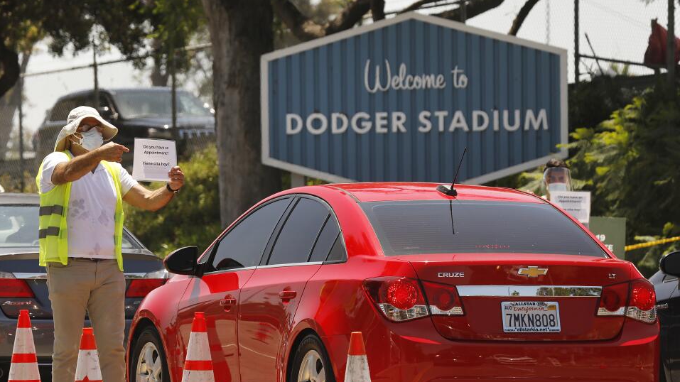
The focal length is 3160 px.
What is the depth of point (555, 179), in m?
28.422
